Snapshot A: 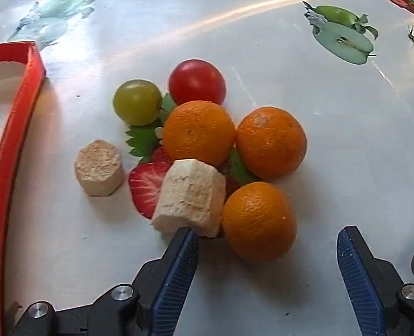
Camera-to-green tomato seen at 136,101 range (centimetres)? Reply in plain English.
Looks like 15.9 cm.
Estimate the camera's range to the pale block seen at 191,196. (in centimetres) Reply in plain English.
12.6 cm.
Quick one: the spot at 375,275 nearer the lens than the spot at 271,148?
yep
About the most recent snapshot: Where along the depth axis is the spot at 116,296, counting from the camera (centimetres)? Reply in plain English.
About 8.1 cm from the camera.
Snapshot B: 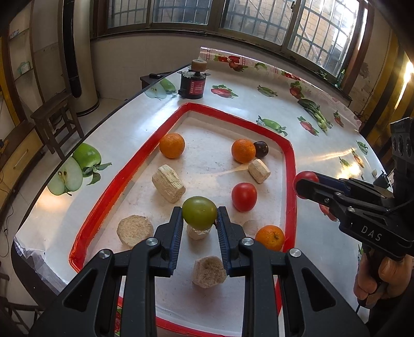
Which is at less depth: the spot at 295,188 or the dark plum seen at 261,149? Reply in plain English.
The spot at 295,188, it seems.
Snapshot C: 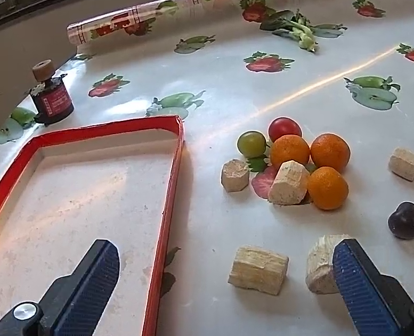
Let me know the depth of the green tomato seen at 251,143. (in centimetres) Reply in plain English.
About 31.2 cm.
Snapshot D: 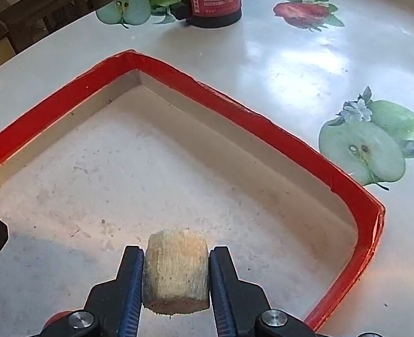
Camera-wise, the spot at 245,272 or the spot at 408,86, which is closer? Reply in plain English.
The spot at 245,272 is in front.
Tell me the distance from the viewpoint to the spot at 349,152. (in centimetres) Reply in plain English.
19.4 cm.
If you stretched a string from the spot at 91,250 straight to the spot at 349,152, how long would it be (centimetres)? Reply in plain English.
It comes to 16.3 cm.
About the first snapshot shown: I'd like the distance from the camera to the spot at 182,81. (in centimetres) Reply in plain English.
15.9 cm, roughly.
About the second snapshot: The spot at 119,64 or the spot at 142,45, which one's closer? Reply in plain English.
The spot at 142,45 is closer.
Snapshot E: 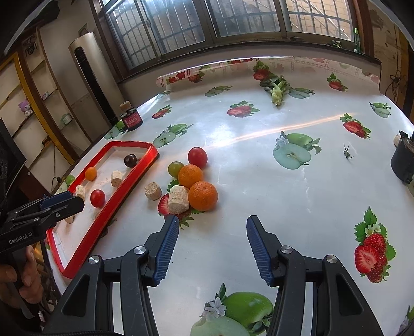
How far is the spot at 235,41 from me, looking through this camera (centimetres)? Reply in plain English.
About 106.4 cm from the camera.
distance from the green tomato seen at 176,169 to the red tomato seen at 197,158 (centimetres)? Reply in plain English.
Around 3.7 cm, point to point.
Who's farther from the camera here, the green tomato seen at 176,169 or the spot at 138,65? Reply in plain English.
The spot at 138,65 is more distant.
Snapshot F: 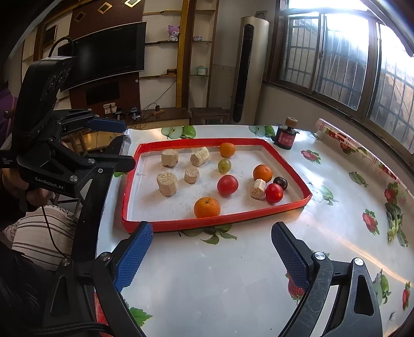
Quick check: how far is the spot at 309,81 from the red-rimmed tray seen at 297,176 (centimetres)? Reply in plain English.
Close to 186.1 cm.
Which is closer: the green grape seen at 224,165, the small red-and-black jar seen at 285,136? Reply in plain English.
The green grape is nearer.
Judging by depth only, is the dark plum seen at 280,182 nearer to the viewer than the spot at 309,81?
yep
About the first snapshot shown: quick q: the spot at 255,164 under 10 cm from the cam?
nope
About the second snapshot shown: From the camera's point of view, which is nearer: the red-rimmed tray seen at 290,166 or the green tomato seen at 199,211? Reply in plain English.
The green tomato, it seems.
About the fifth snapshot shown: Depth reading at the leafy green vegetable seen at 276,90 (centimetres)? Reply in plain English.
It's roughly 35.4 cm from the lens.
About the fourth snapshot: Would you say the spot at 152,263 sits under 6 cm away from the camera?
nope
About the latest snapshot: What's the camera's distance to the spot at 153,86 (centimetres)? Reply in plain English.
About 175.9 cm.
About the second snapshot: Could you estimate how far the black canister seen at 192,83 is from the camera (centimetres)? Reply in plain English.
I'd estimate 31.6 cm.
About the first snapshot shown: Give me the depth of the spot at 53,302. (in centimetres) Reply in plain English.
Its depth is about 12.4 cm.
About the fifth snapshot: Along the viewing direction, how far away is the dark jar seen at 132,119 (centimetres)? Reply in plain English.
45.5 cm from the camera.
